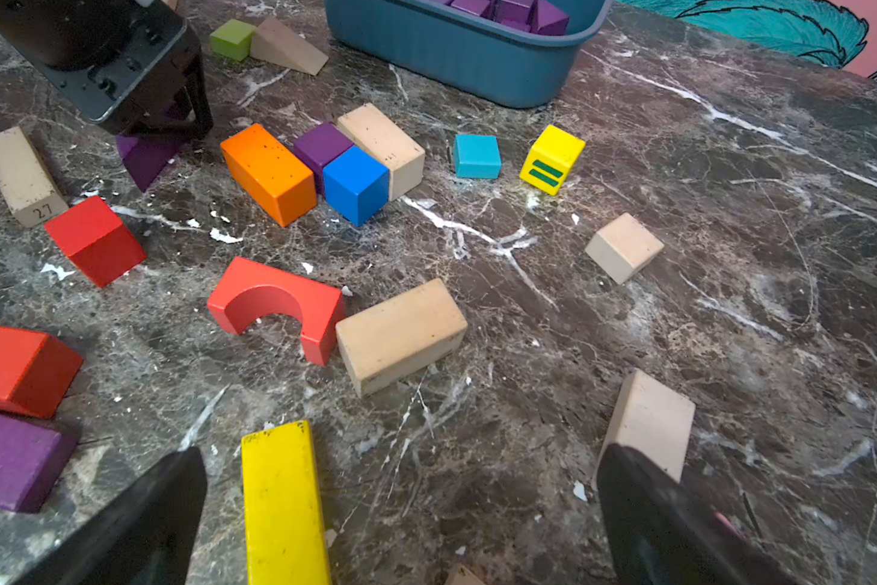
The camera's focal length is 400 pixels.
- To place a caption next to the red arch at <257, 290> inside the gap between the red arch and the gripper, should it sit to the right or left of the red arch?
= right
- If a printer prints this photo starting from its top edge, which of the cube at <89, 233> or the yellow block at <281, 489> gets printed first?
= the cube
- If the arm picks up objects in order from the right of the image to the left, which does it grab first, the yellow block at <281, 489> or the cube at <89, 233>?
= the yellow block
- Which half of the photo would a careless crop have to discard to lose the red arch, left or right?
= left
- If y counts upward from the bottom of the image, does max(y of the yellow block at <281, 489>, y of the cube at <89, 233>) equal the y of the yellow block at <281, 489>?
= no
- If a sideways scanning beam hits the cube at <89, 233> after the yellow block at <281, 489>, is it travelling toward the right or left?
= left
